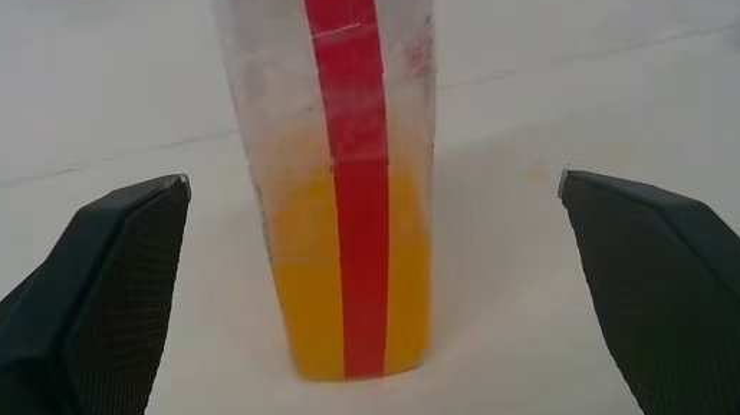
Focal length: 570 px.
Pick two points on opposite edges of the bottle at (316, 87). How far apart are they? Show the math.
Real size ~ 4.2 cm
Opposite edges: (231, 90), (435, 83)
Size in pixels = sqrt((435 - 231)**2 + (90 - 83)**2) = 204 px
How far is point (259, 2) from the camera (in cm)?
10.3
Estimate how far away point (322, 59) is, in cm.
11.0
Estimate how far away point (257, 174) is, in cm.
12.6
